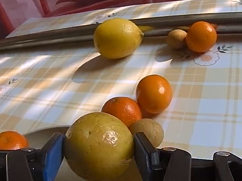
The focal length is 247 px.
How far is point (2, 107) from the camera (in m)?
0.34
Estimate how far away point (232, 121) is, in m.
0.19
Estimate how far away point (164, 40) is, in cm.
32.3
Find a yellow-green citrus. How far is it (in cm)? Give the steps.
Location: (99, 150)
Edge pixels: (63, 147), (133, 147)
Span in pixels = 133 - 63 = 70 px
Actual span ~ 3.5 cm
Distance from the camera = focal length * actual span / span in pixels = 247 * 3.5 / 70 = 12.3 cm
